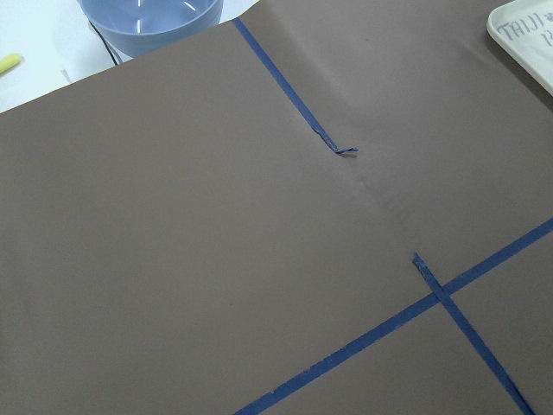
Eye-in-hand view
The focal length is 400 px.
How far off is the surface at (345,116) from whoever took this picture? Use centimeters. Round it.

about 44 centimeters

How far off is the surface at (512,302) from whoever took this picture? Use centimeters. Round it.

about 35 centimeters

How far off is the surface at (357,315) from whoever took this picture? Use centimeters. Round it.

about 35 centimeters

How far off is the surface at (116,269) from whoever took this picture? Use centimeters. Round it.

about 37 centimeters

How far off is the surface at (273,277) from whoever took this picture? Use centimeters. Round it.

about 36 centimeters

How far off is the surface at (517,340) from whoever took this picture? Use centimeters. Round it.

about 33 centimeters

